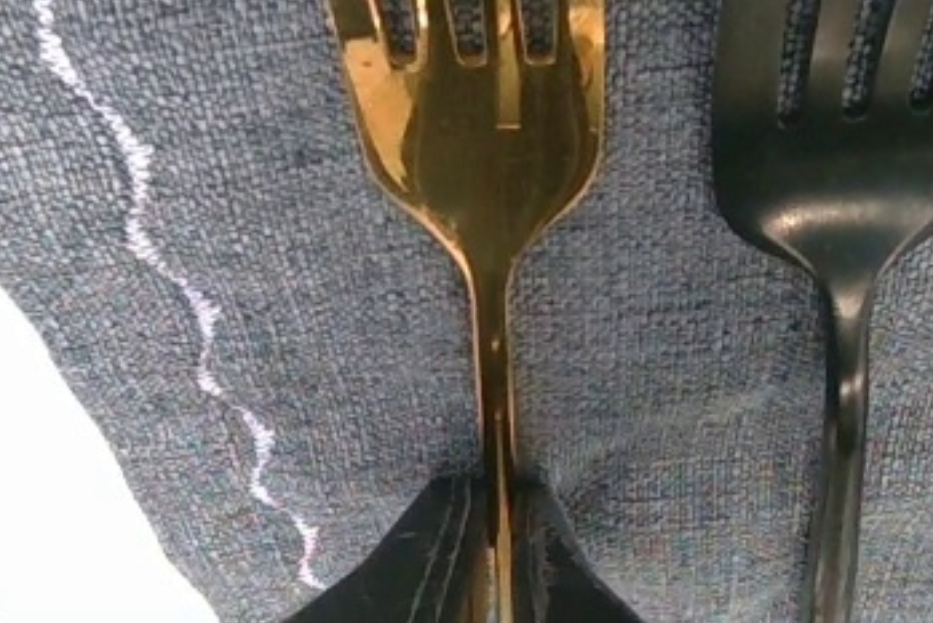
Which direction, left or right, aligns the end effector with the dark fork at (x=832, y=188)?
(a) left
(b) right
b
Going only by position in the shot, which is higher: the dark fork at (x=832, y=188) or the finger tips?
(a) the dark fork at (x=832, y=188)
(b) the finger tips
a
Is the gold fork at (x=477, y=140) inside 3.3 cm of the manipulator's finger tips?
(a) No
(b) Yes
a
